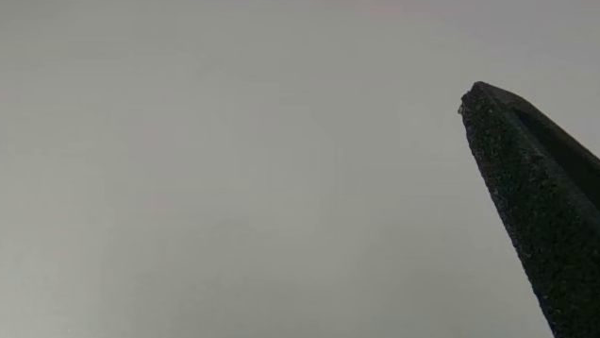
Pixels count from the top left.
pixel (x=281, y=22) to pixel (x=258, y=133) straight line (centimetres):
11
pixel (x=526, y=60) depth from viewpoint (centimetres):
39
spatial distance pixel (x=218, y=70) to pixel (x=574, y=319) (centimetres):
28
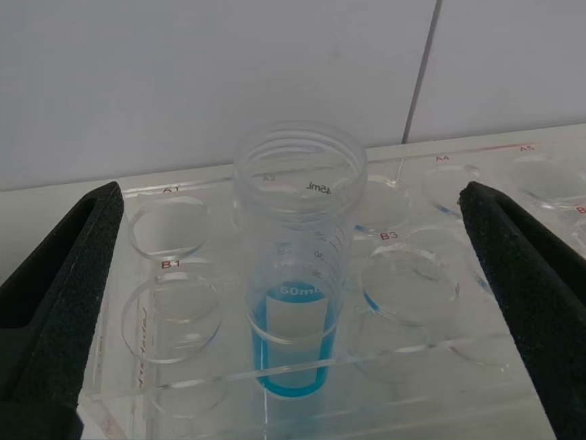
pixel (x=136, y=383) to pixel (x=439, y=192) straight line (centimetres):
20
pixel (x=355, y=154) depth from viewpoint (centimetres):
29
spatial distance pixel (x=205, y=52) to pixel (x=20, y=7) (centimetres):
9
